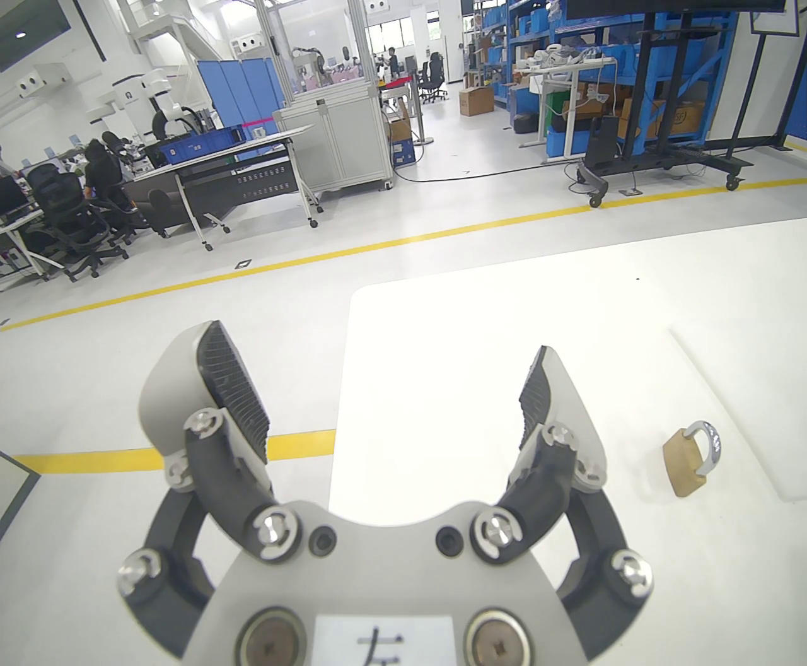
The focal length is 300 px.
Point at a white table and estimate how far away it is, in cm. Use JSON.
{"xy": [503, 328], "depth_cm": 38.3}
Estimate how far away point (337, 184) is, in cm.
314.4
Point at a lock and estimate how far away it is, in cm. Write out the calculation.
Location: (688, 464)
Opposite edges: (680, 430), (705, 482)
Size in the image = √((705 − 680)² + (482 − 430)²) = 58 px
Actual size ≈ 4.1 cm
Distance from the camera = focal length × actual size / size in the image = 300 × 4.1 / 58 = 21.2 cm
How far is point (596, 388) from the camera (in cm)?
30.4
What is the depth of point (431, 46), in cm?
606.4
